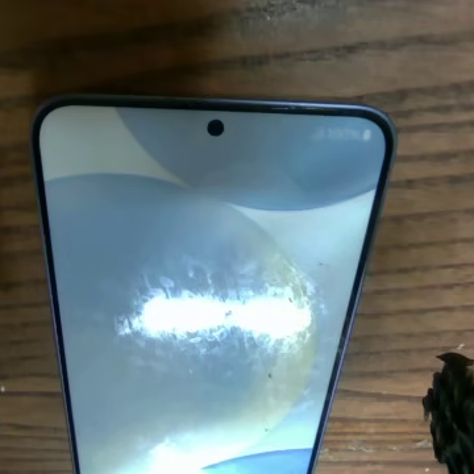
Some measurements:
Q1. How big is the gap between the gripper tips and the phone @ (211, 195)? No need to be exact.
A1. 4cm

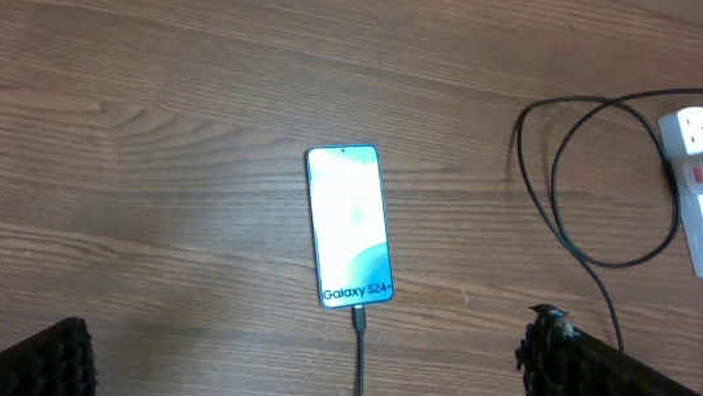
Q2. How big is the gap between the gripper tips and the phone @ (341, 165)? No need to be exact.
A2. 33cm

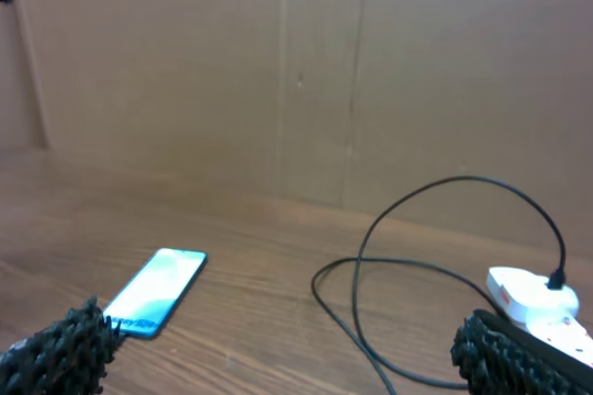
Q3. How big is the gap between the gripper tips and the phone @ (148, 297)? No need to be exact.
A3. 38cm

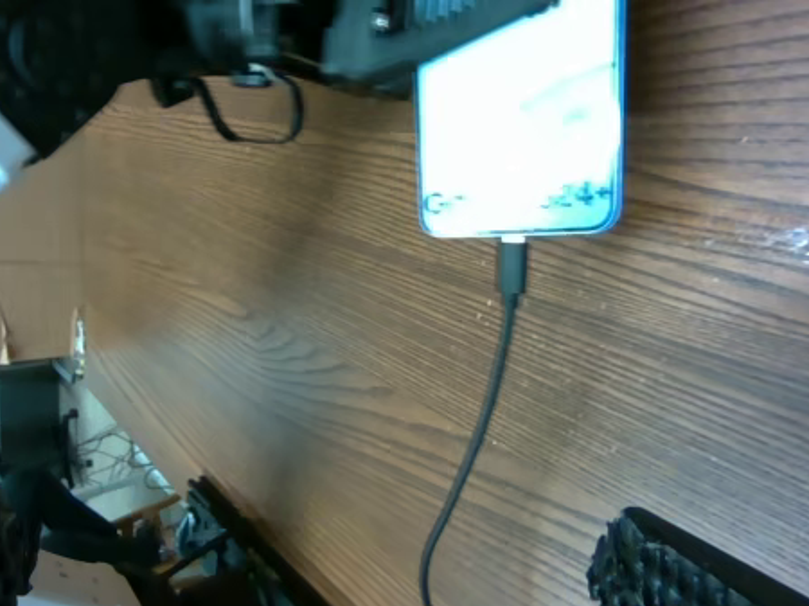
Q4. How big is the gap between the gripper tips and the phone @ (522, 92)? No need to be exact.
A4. 20cm

